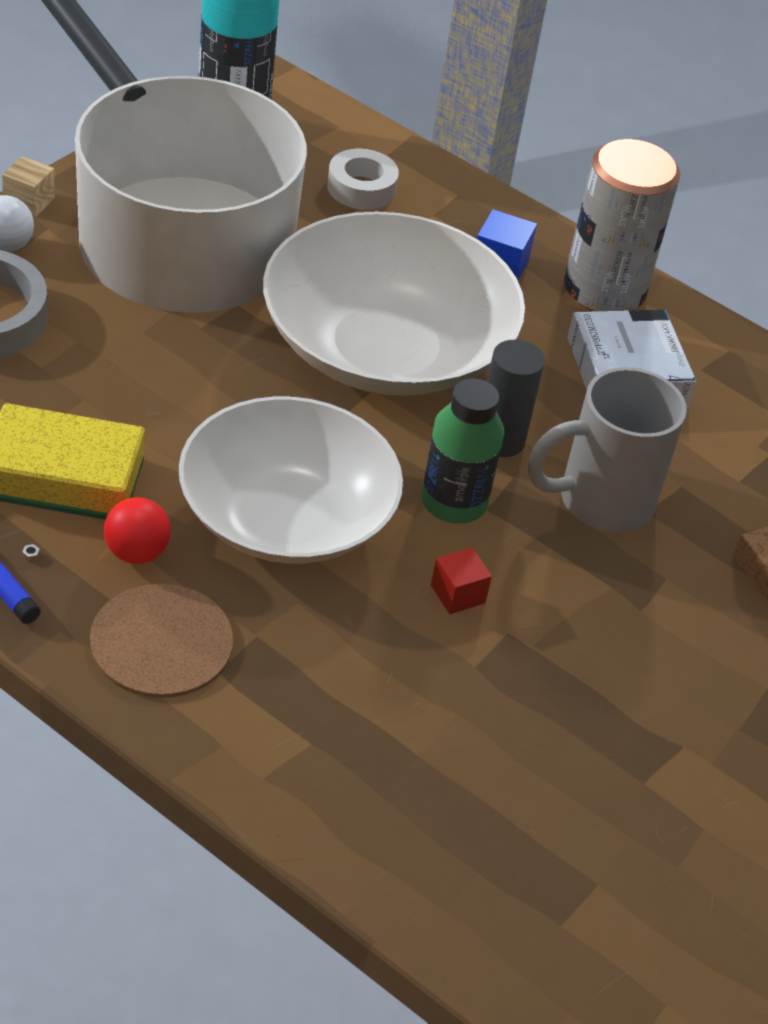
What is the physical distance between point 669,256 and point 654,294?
159.5 cm

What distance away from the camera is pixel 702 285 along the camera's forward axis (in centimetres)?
296.3

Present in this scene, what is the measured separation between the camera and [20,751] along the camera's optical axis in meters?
2.191

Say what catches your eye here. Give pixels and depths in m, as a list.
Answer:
- bowl (392, 301): 1.400 m
- pot (182, 168): 1.472 m

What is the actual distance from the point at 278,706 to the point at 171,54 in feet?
7.640

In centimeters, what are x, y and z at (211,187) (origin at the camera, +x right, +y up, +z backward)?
(-13.8, 26.0, -147.3)

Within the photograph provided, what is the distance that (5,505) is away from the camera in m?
1.217

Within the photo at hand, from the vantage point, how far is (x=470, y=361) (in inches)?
53.12

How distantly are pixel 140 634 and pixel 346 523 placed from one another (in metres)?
0.167

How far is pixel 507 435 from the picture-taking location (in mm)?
1288

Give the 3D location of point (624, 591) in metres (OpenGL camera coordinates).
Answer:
(0.160, -0.053, -1.228)

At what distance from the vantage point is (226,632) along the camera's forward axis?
1.159 m

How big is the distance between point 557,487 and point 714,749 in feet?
0.707

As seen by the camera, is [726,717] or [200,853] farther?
[200,853]

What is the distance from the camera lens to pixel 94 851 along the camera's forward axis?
210.8 cm

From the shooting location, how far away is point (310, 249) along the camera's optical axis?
1.383 m

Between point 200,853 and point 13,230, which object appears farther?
point 200,853

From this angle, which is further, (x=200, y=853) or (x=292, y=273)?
(x=200, y=853)
